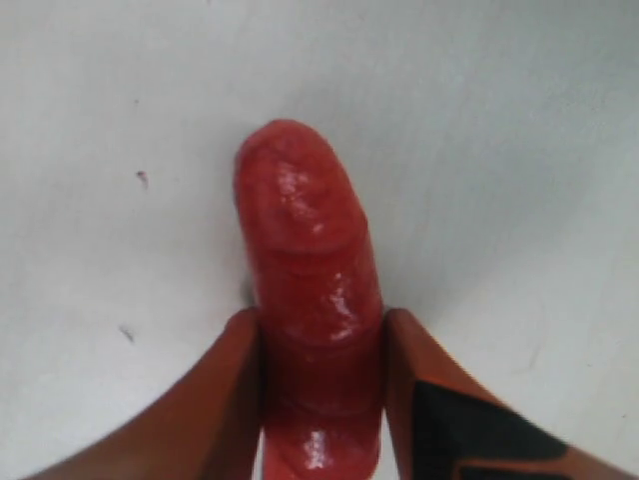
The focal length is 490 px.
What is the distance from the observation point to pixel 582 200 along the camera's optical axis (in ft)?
0.412

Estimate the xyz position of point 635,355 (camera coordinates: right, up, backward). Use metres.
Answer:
(0.086, -0.037, -0.135)

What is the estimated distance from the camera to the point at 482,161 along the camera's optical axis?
121mm

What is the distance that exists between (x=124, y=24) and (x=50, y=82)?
0.067 feet

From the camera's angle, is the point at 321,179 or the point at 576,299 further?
the point at 576,299

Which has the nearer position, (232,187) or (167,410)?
(167,410)

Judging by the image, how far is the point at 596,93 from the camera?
12.1cm

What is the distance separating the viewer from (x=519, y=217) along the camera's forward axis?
4.90 inches

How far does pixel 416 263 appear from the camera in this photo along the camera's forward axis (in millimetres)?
123

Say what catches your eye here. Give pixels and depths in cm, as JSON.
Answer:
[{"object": "sausage", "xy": [305, 230], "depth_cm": 9.9}]

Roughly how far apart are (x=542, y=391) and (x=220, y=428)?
0.099 metres

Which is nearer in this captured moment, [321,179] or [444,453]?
[444,453]

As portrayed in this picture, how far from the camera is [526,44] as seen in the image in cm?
11.7

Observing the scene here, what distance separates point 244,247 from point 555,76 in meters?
0.085

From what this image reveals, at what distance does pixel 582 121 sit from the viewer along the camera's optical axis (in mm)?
122

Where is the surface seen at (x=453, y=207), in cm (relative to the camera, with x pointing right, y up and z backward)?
(3.4, 0.3, -12.2)

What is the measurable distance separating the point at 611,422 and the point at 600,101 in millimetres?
87

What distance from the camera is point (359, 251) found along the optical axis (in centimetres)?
10.2
